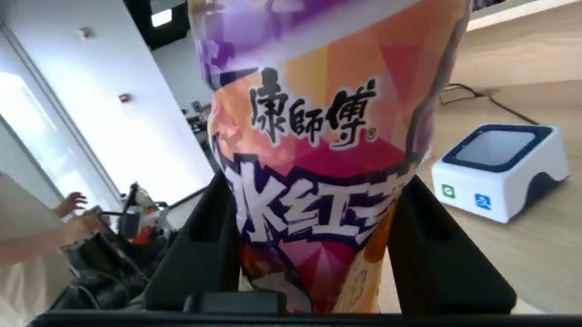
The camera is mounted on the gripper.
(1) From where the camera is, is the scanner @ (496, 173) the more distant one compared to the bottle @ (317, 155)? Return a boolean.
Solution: true
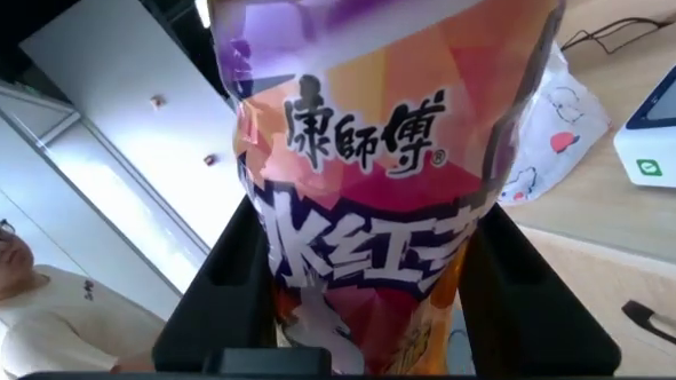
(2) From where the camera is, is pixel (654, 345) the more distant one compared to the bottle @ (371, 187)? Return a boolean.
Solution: true
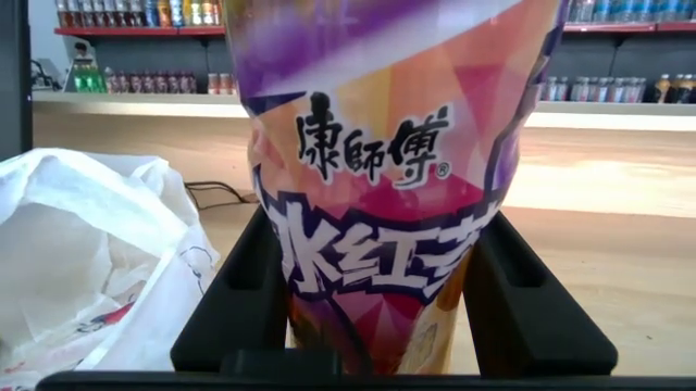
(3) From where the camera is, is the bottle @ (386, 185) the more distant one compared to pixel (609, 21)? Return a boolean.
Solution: false
